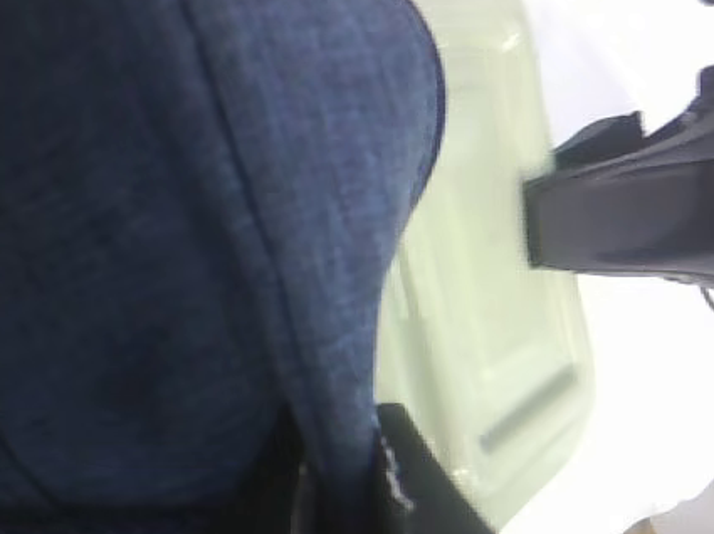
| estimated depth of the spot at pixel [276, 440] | 103 mm |
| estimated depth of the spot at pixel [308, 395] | 99 mm |
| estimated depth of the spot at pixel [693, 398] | 540 mm |
